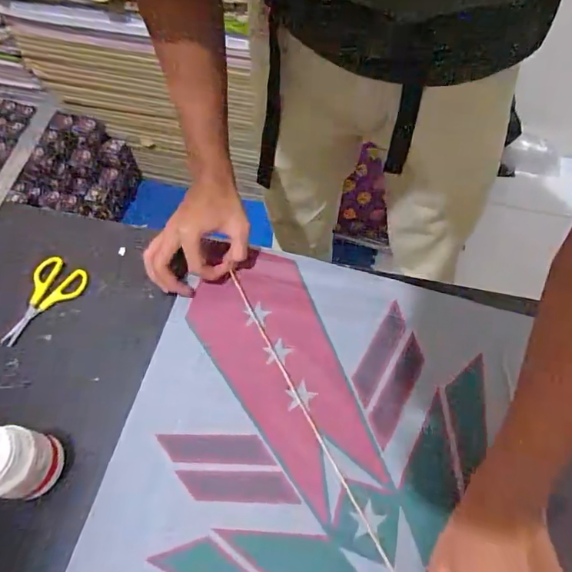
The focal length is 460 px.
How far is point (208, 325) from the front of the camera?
0.540 m

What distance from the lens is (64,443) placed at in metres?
0.491

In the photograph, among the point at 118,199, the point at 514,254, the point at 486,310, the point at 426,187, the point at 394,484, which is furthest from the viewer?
the point at 118,199

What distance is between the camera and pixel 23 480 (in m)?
0.427

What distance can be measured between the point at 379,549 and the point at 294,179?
482mm

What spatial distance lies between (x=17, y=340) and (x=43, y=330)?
1.10 inches

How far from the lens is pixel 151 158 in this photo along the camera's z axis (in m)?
1.409

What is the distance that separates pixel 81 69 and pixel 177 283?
103.5 centimetres

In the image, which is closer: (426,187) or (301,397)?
(301,397)

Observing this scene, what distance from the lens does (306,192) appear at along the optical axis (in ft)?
2.357

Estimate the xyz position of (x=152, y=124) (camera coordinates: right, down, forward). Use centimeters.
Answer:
(-39.8, -49.0, 137.9)

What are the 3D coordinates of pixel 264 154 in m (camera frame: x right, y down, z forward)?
(-0.029, -0.187, 0.645)

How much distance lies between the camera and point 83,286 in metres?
0.577

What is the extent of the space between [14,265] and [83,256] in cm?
8.1

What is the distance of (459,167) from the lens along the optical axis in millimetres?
584

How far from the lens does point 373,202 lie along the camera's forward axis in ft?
4.043

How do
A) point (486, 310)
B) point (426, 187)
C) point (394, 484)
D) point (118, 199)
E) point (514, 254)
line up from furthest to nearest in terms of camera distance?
point (118, 199), point (514, 254), point (426, 187), point (486, 310), point (394, 484)

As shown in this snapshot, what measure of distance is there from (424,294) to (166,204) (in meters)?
1.098

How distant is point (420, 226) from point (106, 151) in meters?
1.063

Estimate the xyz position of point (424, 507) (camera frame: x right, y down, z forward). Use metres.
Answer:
(0.130, 0.205, 0.438)

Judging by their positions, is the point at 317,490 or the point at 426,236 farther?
the point at 426,236

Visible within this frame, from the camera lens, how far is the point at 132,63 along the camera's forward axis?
1295mm
